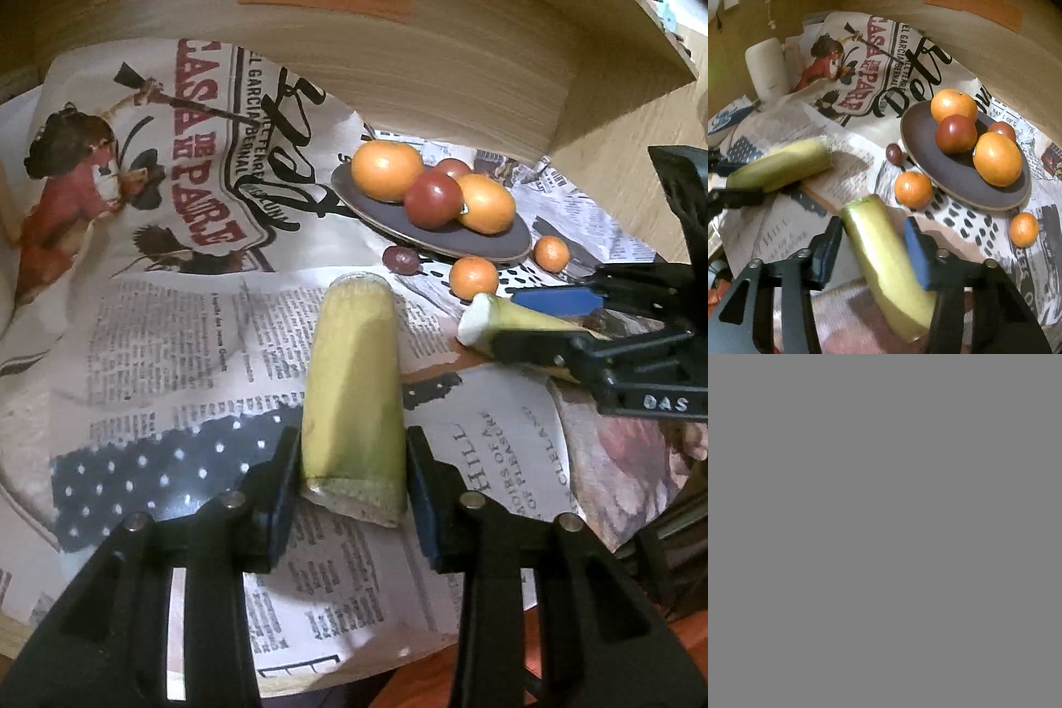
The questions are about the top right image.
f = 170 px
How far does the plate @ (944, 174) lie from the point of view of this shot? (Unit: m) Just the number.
0.170

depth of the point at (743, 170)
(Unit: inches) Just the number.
4.5

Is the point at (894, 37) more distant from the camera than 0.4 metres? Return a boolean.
false

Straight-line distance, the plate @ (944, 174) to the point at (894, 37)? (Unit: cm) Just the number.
24.5

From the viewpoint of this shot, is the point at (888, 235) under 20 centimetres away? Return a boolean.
true

